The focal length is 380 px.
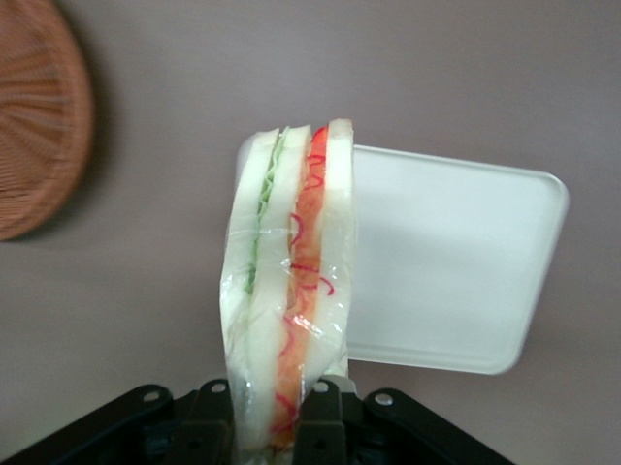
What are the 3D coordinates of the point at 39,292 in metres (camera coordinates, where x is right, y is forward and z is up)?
(-0.340, 0.464, -0.068)

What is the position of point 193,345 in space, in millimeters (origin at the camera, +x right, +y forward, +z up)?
(-156, 488, -140)

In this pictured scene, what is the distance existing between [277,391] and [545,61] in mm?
461

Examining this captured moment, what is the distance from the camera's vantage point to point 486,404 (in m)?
0.519

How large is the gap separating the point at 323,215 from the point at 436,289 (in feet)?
1.193

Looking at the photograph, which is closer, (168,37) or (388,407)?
(388,407)

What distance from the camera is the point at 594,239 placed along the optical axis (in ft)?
1.509

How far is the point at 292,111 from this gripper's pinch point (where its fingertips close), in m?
0.317

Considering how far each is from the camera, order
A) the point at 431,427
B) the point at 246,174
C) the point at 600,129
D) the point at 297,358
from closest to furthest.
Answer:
the point at 431,427 < the point at 297,358 < the point at 246,174 < the point at 600,129

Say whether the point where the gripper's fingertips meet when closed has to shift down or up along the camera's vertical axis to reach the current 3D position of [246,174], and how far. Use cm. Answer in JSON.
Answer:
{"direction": "up", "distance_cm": 8.1}

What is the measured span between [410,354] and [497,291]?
136 millimetres

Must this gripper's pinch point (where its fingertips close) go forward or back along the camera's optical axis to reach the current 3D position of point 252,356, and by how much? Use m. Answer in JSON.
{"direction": "back", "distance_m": 0.044}

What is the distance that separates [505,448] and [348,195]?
1.856 ft

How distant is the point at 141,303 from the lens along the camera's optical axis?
0.472m

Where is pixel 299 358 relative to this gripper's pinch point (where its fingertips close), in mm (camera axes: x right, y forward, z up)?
(8, -45, 14)

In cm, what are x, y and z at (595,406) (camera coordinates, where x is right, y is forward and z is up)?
(39.3, 52.3, -23.6)

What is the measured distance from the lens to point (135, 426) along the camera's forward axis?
0.100 m

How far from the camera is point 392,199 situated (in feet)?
1.444

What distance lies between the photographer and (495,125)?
0.423 metres

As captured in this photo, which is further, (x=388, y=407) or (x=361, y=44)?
(x=361, y=44)

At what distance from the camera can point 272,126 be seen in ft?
1.376

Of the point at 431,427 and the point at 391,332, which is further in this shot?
the point at 391,332

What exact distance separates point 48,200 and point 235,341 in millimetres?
357

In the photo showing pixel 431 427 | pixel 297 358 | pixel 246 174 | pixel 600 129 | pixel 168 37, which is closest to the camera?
pixel 431 427

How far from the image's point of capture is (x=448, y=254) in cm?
45.9

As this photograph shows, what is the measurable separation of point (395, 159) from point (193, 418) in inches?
14.92

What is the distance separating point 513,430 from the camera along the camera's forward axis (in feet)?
1.744
